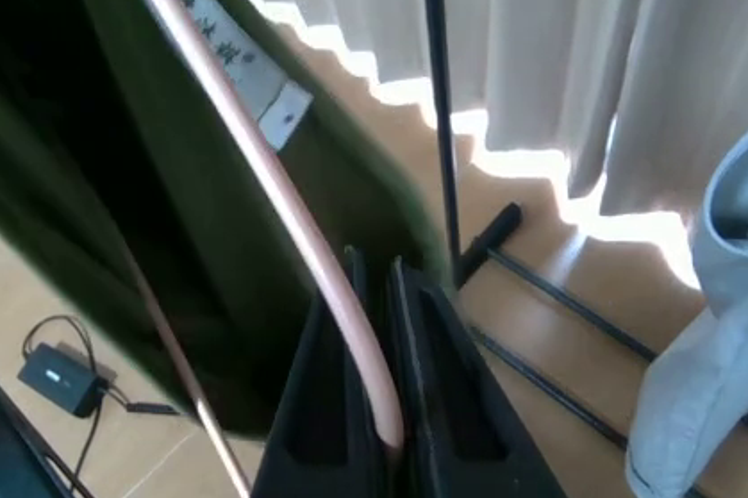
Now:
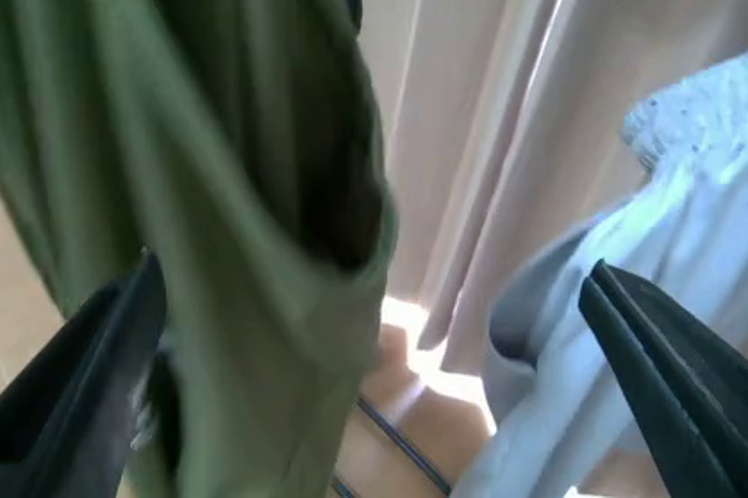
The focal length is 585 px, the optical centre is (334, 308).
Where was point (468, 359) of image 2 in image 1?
[633, 195]
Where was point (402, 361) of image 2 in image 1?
[554, 214]
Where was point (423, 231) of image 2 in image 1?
[555, 64]
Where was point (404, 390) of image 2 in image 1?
[563, 245]
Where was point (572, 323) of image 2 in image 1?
out of view
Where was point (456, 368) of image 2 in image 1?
[619, 209]
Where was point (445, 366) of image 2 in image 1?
[606, 210]
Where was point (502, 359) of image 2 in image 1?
[727, 244]
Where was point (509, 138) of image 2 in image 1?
out of view
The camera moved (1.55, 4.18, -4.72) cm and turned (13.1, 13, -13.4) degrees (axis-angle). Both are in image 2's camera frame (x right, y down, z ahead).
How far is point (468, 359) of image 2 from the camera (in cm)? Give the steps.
Same point in image 1: (633, 195)
Lens distortion: small
Without the rotation = (633, 195) rotated by (-13.1, -13, 13.4) degrees = (481, 384)
Shift in y = 384 − 359 = 25 px
Pixels from centre = 384 − 308 = 76 px
Depth = (focal length × move down − pixels from centre × move ahead) / shift = (585 × 4.18 − 76 × (-4.72)) / 25 = (2445.3 − (-358.72)) / 25 = 2804.02 / 25 = 112.2 cm
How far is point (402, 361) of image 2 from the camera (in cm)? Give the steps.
Same point in image 1: (554, 214)
Lens distortion: small
Without the rotation = (554, 214) rotated by (-13.1, -13, 13.4) degrees = (412, 385)
Shift in y = 385 − 361 = 24 px
Pixels from centre = 385 − 308 = 77 px
Depth = (focal length × move down − pixels from centre × move ahead) / shift = (585 × 4.18 − 77 × (-4.72)) / 24 = (2445.3 − (-363.44)) / 24 = 2808.74 / 24 = 117.0 cm
